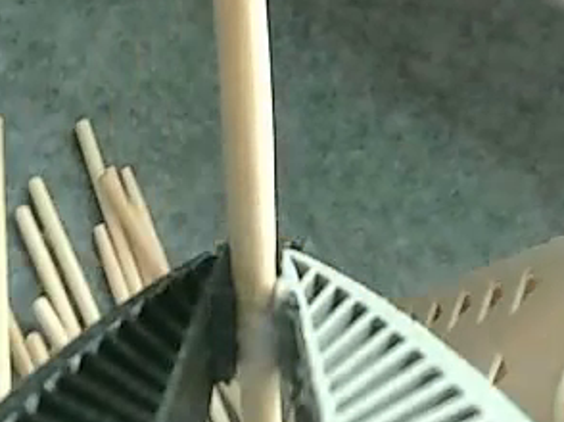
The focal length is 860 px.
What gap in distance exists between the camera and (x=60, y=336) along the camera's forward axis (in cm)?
30.2

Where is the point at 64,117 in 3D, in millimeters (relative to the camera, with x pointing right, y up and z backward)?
(-83, 35, -328)

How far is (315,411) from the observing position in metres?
0.10

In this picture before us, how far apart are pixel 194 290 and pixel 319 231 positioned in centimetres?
24.3

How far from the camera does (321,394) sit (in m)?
0.10

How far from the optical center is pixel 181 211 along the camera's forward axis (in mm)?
337

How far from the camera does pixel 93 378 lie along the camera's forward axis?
0.328 feet

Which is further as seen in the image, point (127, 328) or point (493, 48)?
point (493, 48)

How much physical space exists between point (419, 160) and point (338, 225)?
54mm

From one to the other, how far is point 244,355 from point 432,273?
26.5cm

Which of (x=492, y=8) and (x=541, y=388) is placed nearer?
(x=541, y=388)

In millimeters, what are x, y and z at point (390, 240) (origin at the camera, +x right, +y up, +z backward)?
(46, -13, -371)

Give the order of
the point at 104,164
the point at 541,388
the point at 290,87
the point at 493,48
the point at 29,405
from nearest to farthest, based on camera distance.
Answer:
the point at 29,405, the point at 541,388, the point at 104,164, the point at 290,87, the point at 493,48

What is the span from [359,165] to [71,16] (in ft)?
0.45

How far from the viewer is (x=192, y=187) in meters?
0.34

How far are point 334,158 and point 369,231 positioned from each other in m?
0.03

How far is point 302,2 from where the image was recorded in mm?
385

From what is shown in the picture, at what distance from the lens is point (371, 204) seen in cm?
37.2

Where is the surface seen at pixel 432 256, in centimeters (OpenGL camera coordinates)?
(6.5, -1.9, -37.8)

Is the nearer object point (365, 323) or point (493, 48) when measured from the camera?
point (365, 323)

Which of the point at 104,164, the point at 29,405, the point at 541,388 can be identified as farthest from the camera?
the point at 104,164

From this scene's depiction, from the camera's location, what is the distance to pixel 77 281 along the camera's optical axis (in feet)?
1.02

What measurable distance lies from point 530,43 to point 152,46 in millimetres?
199
